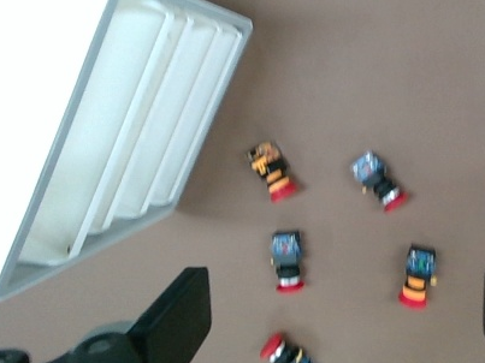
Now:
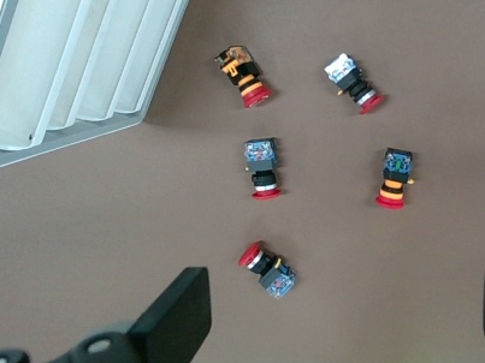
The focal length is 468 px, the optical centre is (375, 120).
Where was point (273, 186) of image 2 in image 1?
[297, 279]
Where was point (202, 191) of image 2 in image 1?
[228, 280]
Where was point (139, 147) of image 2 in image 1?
[169, 234]
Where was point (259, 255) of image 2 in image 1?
[281, 347]
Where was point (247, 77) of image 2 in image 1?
[275, 173]
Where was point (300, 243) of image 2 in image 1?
[321, 336]
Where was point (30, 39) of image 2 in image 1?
[75, 162]
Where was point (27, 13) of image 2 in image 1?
[74, 142]
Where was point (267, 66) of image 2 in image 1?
[295, 161]
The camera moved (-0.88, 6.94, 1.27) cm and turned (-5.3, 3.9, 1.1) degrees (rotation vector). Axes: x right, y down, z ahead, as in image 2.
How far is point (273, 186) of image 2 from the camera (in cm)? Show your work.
Match in image 1: (297, 279)
Lens distortion: small
With the camera's turn undone = (297, 279) rotated by (5.3, -3.9, -1.1) degrees = (269, 236)
Disparity in y = 236 − 186 = 50 px
Pixels from centre = 236 − 120 = 116 px
Depth = (focal length × move down − pixels from centre × move ahead) ÷ disparity = (468 × 6.94 − 116 × 1.27) ÷ 50 = (3247.92 − 147.32) ÷ 50 = 3100.6 ÷ 50 = 62.0 cm
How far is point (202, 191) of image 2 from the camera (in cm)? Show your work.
Match in image 1: (228, 280)
Lens distortion: small
With the camera's turn undone = (228, 280) rotated by (5.3, -3.9, -1.1) degrees = (199, 239)
Disparity in y = 239 − 191 = 48 px
Pixels from centre = 239 − 120 = 119 px
Depth = (focal length × move down − pixels from centre × move ahead) ÷ disparity = (468 × 6.94 − 119 × 1.27) ÷ 48 = (3247.92 − 151.13) ÷ 48 = 3096.79 ÷ 48 = 64.5 cm
